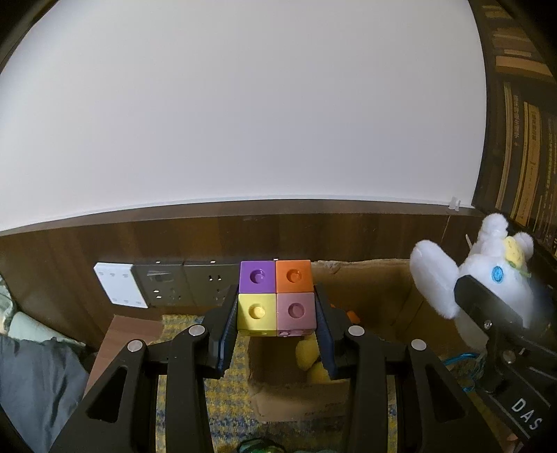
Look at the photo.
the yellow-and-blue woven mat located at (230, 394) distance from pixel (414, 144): 443 millimeters.
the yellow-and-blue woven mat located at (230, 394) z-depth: 228 millimeters.
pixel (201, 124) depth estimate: 225 millimeters.
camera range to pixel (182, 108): 211 millimeters.
